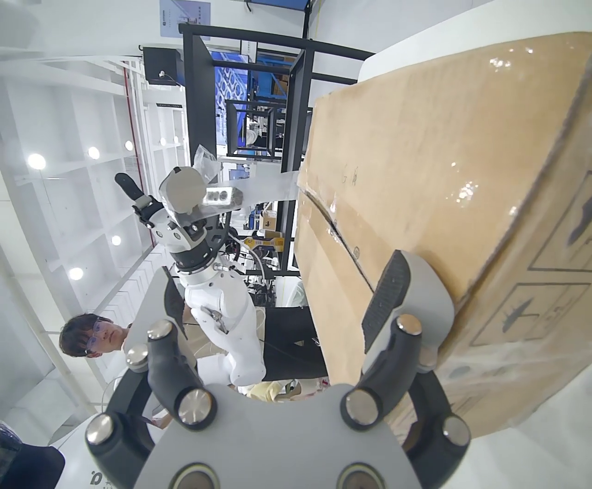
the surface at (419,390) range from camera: 7.2cm
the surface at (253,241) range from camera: 98.0cm
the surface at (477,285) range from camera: 8.7cm
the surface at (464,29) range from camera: 25.1cm
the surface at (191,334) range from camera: 98.5cm
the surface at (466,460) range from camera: 22.1cm
